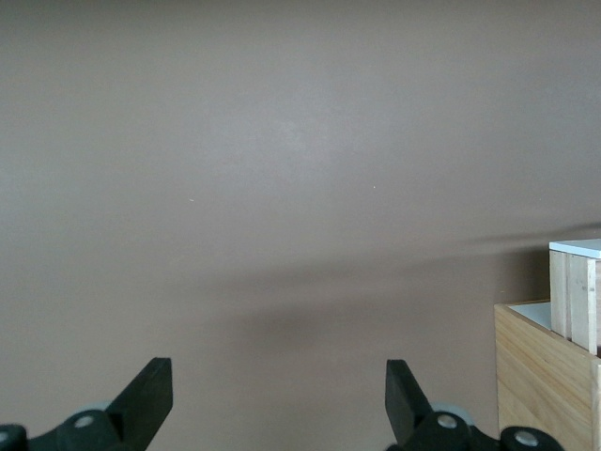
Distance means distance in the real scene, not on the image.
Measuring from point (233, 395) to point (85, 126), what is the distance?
467mm

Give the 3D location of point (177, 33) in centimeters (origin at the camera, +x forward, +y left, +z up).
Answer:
(51.7, 18.1, 28.1)

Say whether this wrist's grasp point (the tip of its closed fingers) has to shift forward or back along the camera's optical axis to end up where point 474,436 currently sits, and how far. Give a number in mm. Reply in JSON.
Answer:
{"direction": "back", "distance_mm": 63}

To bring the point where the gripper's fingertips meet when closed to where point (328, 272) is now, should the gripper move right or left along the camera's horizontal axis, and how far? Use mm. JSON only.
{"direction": "right", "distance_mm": 48}

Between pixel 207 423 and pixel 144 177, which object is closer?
pixel 144 177

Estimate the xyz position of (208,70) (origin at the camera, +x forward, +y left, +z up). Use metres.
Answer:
(0.523, 0.138, 0.229)

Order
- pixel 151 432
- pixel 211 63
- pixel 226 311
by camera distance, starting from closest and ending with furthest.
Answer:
pixel 151 432
pixel 211 63
pixel 226 311

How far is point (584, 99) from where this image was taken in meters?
0.535

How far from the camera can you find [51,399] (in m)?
0.575

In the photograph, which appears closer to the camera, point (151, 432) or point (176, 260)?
point (151, 432)

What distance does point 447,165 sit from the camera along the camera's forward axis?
1.783 ft

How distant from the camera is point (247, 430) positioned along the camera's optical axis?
0.585 metres

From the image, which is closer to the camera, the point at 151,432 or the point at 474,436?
the point at 474,436

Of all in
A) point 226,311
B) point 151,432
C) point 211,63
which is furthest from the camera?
point 226,311

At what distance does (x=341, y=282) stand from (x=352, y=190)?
142 millimetres

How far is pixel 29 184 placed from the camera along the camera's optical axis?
0.538m

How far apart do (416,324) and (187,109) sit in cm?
47.7

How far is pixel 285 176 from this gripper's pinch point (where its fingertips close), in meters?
0.404

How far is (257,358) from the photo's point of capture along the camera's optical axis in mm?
572

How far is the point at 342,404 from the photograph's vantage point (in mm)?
582

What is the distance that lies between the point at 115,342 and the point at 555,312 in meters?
0.625

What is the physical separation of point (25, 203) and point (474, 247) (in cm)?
68.4

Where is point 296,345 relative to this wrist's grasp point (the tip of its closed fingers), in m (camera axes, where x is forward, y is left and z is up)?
(0.406, 0.001, -0.119)

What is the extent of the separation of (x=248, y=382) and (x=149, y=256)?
0.252 meters

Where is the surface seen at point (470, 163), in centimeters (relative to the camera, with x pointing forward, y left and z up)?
(54.3, -25.0, 10.0)

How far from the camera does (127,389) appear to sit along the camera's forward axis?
0.404 feet

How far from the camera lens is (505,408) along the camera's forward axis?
561 millimetres
